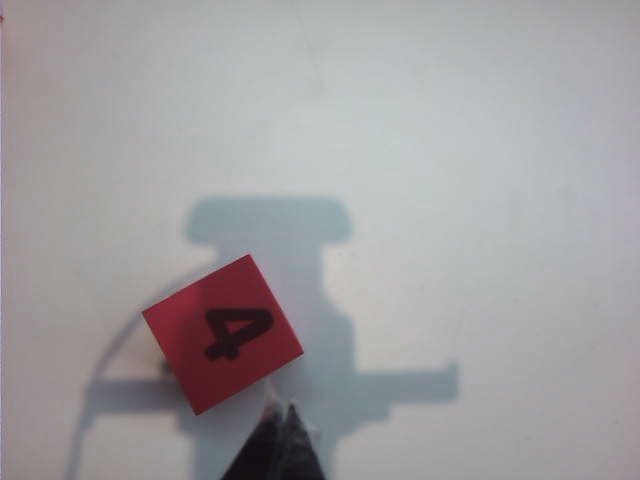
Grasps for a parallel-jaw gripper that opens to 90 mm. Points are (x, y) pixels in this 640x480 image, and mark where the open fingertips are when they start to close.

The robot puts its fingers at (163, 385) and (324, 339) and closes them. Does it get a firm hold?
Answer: Yes

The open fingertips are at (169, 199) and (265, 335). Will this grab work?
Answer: No

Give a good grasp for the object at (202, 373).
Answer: [[161, 367], [297, 291]]

